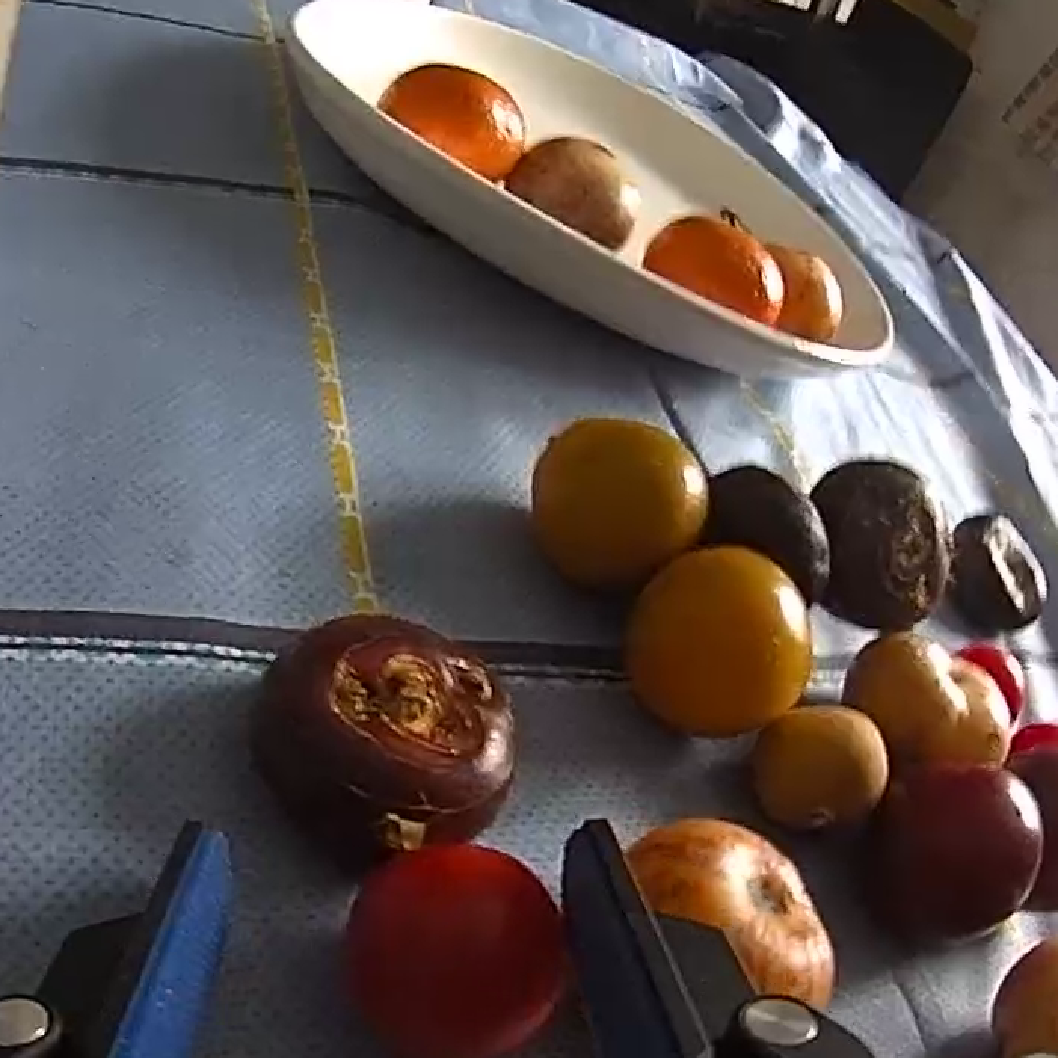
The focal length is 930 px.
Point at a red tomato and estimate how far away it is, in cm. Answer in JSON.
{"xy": [455, 951], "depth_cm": 11.0}
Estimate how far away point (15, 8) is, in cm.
16.4
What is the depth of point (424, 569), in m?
0.185
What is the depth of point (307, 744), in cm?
13.1
